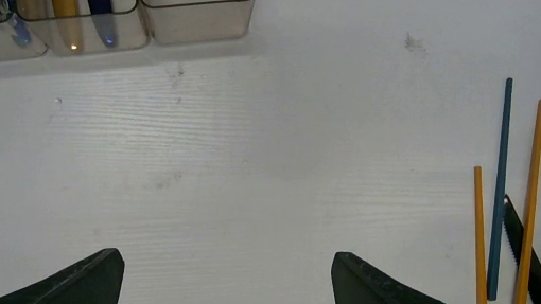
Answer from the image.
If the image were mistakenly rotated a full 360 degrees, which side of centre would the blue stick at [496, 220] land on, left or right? right
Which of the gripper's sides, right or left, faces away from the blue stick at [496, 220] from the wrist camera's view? left
